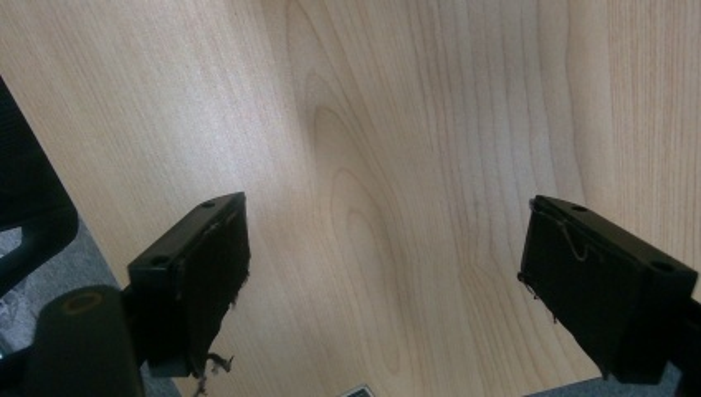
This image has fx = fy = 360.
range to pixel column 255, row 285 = 188 millimeters
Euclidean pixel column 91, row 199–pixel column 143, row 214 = 24 millimeters
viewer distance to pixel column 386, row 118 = 164 millimeters
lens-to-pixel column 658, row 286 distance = 63 millimeters
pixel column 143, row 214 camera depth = 173 millimeters
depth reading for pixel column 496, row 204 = 180 millimeters
